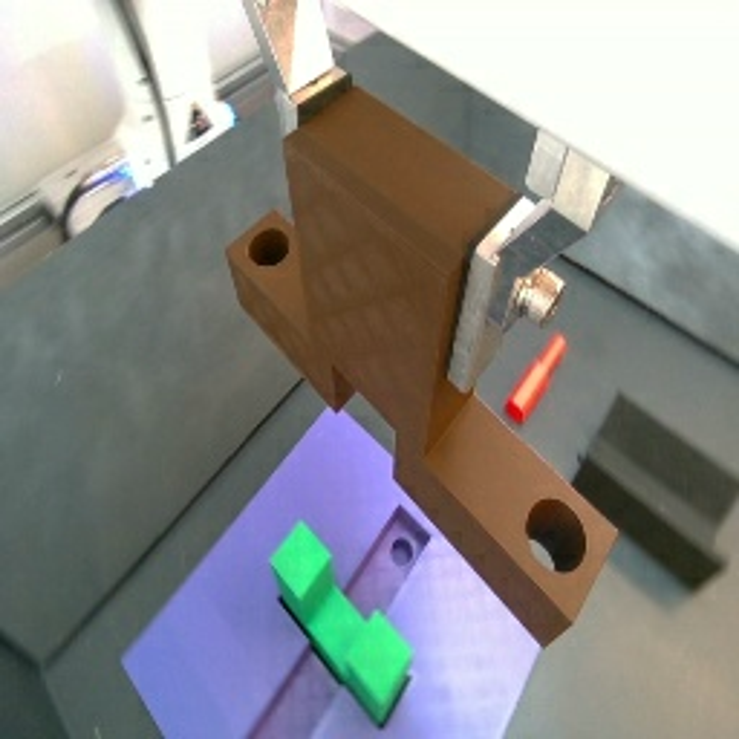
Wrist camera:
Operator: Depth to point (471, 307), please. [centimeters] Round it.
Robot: approx. 12 cm
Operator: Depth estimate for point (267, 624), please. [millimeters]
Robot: approx. 337 mm
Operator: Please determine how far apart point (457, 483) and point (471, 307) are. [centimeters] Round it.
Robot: approx. 7 cm
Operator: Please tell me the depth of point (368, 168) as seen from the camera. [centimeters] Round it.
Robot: approx. 13 cm
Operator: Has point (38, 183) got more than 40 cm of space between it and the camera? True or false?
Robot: true
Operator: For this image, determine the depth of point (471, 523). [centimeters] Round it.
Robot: approx. 17 cm
